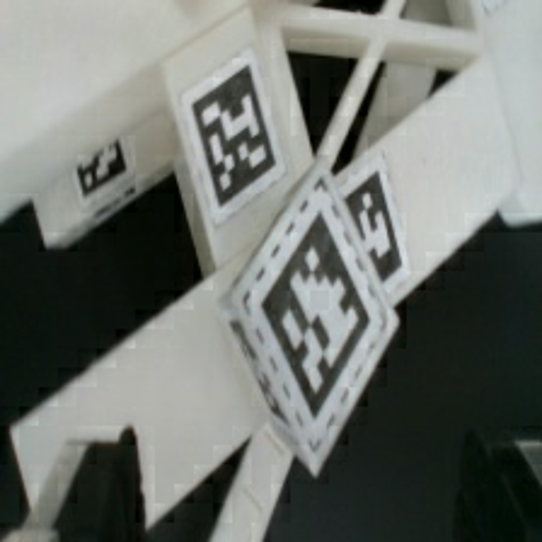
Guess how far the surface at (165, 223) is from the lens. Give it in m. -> 0.224 m
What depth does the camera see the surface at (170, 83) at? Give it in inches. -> 4.5 in
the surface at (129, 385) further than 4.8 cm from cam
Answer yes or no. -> yes
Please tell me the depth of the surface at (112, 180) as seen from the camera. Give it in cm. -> 17.7 cm
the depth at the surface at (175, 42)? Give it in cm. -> 11.6 cm
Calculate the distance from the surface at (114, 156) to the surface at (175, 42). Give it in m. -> 0.076 m
